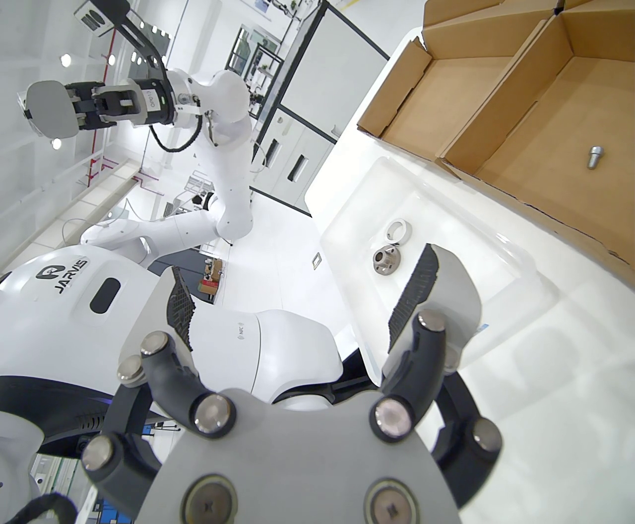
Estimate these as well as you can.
In camera coordinates, the surface at (69, 41) has a depth of 351.3 cm.
A string stretched from the surface at (450, 379) to the surface at (470, 406) would measure 0.9 cm.
In camera coordinates, the surface at (141, 337) has a depth of 8.3 cm.
Relative to the camera, the surface at (470, 406) sits at a depth of 7.2 cm.
The image puts the surface at (450, 379) at a depth of 7.9 cm.
The depth of the surface at (276, 215) is 370.0 cm.
The depth at the surface at (438, 349) is 6.7 cm.
The estimated depth of the surface at (301, 296) from the camera is 224.4 cm.
